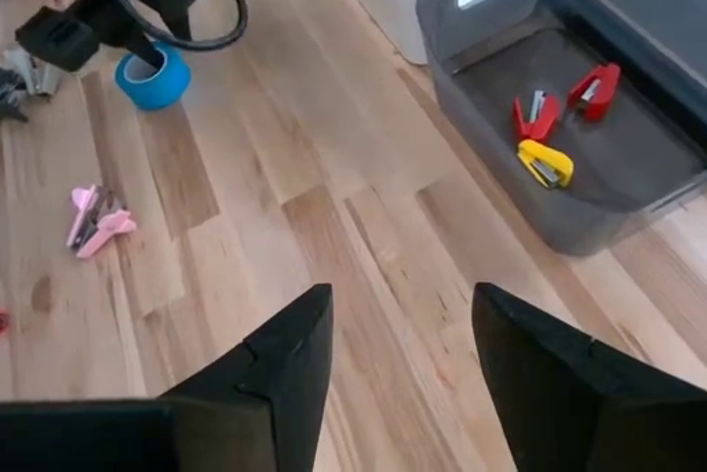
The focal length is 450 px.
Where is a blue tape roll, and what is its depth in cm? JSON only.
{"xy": [155, 90], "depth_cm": 39.2}
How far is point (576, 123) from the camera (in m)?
0.322
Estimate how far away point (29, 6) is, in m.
0.523
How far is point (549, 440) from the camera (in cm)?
7.1
